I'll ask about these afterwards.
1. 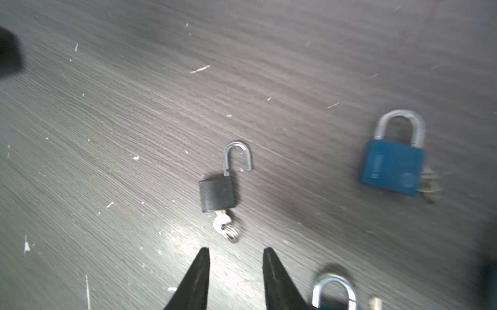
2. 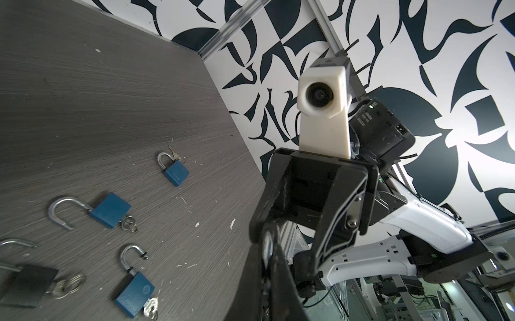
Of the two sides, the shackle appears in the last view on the left.
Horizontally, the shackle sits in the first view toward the right.
